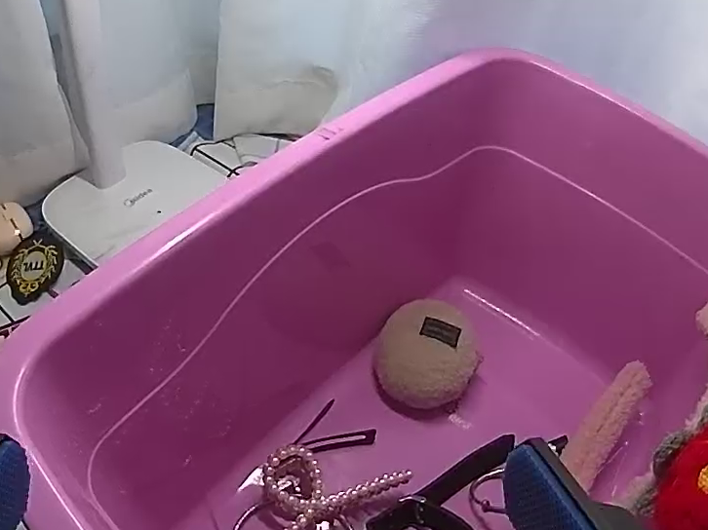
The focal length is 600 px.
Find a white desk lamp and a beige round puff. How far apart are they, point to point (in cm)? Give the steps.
White desk lamp: pixel (127, 197), depth ≈ 48.5 cm
Beige round puff: pixel (429, 353), depth ≈ 35.2 cm
Difference across the image ≈ 24.2 cm
Depth difference = 48.5 - 35.2 = 13.3 cm
Straight-line distance = sqrt(difference across the image^2 + depth difference^2) = sqrt(24.2^2 + 13.3^2) = 27.6 cm
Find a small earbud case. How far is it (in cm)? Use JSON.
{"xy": [2, 226], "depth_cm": 46.4}
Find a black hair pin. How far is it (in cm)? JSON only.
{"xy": [341, 437], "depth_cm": 35.2}
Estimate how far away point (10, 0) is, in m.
0.351
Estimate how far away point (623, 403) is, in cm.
32.5
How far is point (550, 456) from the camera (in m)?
0.097
